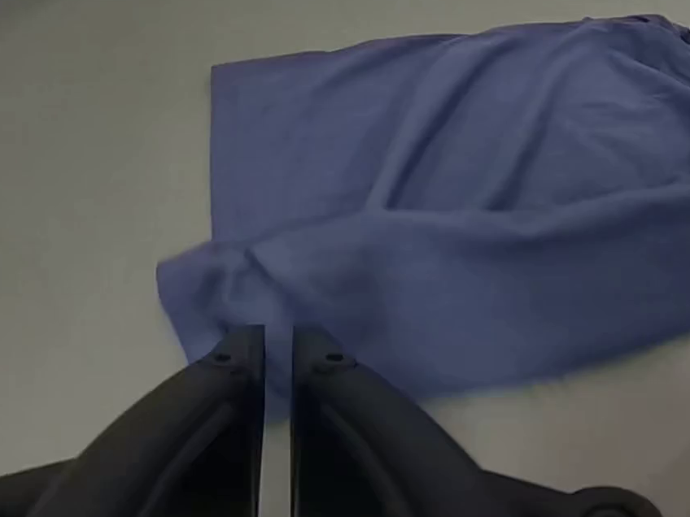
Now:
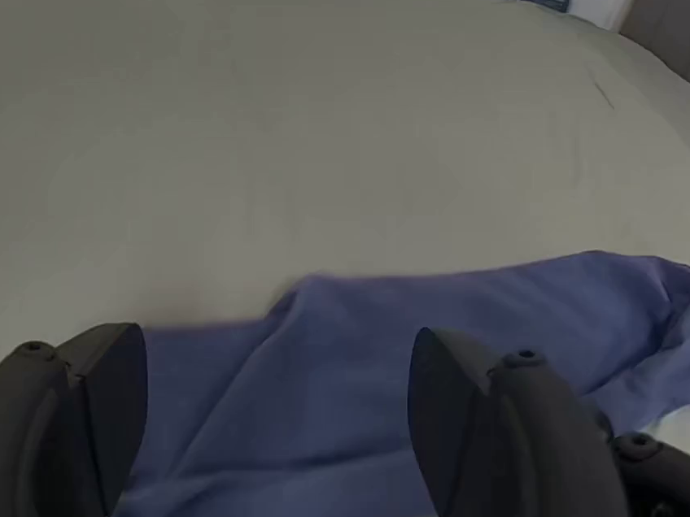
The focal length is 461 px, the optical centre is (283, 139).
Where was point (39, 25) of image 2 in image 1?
[122, 63]
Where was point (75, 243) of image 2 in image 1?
[132, 355]
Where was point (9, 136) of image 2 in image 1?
[70, 204]
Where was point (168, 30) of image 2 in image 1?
[271, 50]
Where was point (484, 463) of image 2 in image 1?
on the gripper
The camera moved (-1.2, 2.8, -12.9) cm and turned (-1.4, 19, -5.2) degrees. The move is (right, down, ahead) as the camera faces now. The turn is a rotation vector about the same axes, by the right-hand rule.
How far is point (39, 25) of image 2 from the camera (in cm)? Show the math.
In image 1: (122, 63)
Lens distortion: too large to triangulate
Depth ≈ 57.7 cm
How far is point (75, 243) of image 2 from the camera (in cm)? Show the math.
In image 1: (132, 355)
Lens distortion: too large to triangulate
Depth ≈ 33.2 cm
